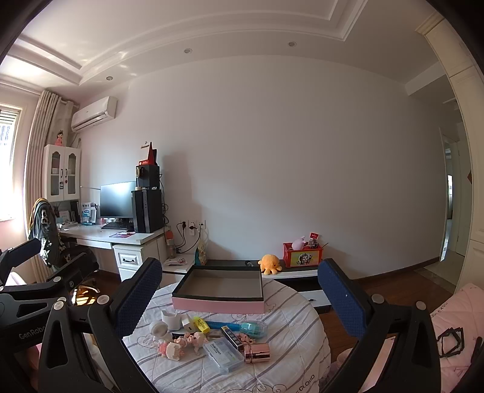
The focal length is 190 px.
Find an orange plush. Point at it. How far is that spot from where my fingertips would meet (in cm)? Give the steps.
Where the fingertips would meet: at (240, 258), depth ~ 12.9 cm
Orange plush: at (270, 264), depth ~ 144.0 cm
Ahead = object depth - fingertip depth = 144.0 - 12.9 = 131.1 cm
Right of the fingertips ~ 25.6 cm
Down from the fingertips ~ 42.2 cm
Total distance = sqrt(ahead**2 + right**2 + down**2) = sqrt(131.1**2 + 25.6**2 + 42.2**2) = 140.1 cm
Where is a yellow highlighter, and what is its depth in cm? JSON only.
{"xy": [202, 325], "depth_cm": 39.7}
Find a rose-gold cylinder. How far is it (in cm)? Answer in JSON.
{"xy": [257, 353], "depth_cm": 29.7}
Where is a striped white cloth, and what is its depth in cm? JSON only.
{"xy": [290, 357], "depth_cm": 30.3}
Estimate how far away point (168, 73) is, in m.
1.677
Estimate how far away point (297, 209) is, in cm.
169.8
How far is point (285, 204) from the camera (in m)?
1.703
